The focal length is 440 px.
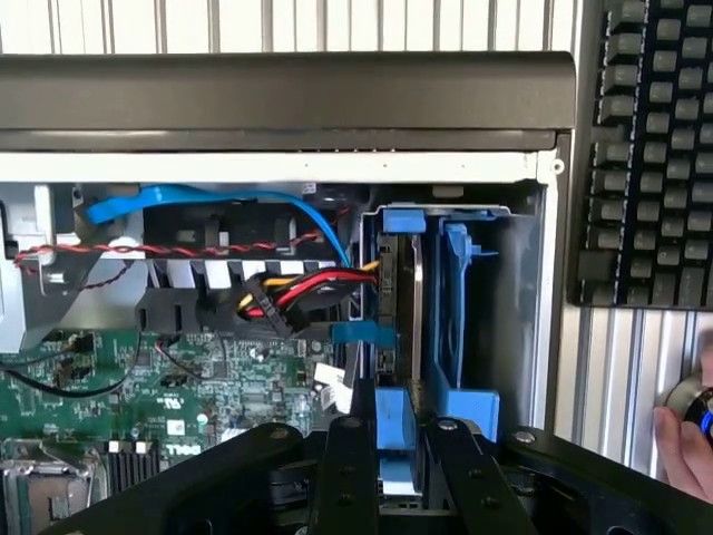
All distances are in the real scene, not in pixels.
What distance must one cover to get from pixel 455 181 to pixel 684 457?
305 millimetres

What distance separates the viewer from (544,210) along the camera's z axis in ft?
0.532

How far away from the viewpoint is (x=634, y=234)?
29.3 cm

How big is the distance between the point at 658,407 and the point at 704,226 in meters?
0.148

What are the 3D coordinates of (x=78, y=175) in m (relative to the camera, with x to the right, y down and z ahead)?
(-0.104, -0.036, 0.163)

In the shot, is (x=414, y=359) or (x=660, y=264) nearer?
(x=414, y=359)

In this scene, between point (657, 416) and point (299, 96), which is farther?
point (657, 416)

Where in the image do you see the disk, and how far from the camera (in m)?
[403, 336], 0.184 m

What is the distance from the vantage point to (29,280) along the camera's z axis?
24.4 centimetres

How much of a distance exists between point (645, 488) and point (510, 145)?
0.114 meters

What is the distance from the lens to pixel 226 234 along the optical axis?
22.8cm

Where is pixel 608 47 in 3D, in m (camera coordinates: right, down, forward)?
(0.168, -0.150, 0.288)

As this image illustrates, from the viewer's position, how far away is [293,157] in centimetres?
15.8

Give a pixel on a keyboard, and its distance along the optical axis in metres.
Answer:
[652,156], 0.284 metres

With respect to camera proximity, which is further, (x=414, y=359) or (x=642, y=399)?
(x=642, y=399)

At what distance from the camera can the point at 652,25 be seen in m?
0.280

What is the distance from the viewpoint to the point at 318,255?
0.757 ft

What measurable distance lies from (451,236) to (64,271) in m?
0.164

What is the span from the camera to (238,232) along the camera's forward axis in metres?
0.228
